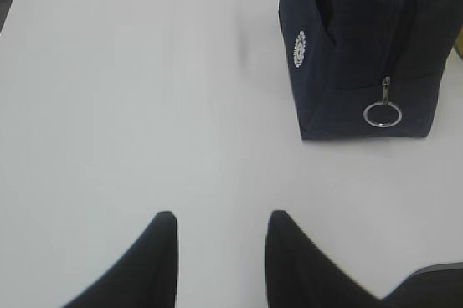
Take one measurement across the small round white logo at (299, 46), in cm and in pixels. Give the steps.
True span ≈ 2.9 cm
Edges: (299, 33), (299, 67)
Span in pixels = 67 − 33 = 34 px
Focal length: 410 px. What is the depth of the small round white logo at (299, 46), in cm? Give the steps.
Depth = focal length × true span ÷ span in pixels = 410 × 2.9 ÷ 34 = 35.0 cm
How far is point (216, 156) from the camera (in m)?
0.368
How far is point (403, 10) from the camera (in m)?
0.250
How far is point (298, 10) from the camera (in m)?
0.360
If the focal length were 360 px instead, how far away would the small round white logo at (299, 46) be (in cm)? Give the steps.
Depth = focal length × true span ÷ span in pixels = 360 × 2.9 ÷ 34 = 30.7 cm
